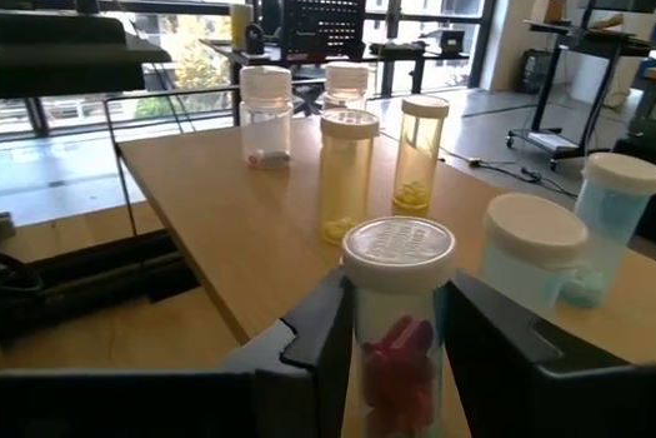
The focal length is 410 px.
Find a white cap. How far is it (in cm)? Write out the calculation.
Position in the image: (397, 248)
Edges: (342, 255), (452, 255)
Apparent size = 452 − 342 = 110 px
Actual size ≈ 2.5 cm
Depth = focal length × actual size ÷ apparent size = 410 × 2.5 ÷ 110 = 9.3 cm
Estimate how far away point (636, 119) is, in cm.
241.6
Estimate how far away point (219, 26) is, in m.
3.216
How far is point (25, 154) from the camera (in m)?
2.486
